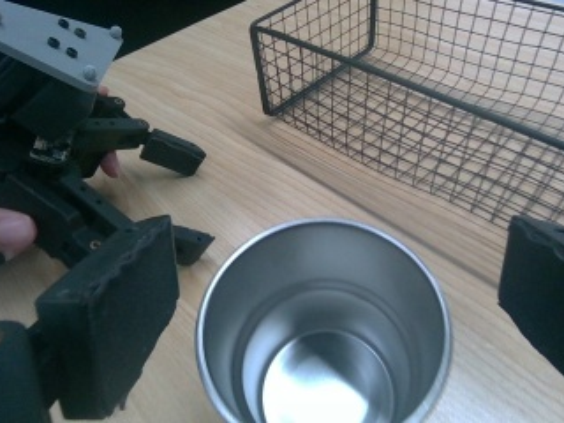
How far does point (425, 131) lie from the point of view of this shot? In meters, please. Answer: It's 0.297 meters away.
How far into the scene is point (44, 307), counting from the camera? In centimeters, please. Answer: Looks like 5.9 centimeters.
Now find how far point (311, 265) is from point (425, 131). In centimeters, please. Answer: 19.2 centimeters or so.
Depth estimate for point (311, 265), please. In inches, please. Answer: Close to 6.2 inches.
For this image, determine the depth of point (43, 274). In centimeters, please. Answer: Its depth is about 25.1 centimeters.
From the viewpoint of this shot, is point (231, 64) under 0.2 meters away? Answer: No.
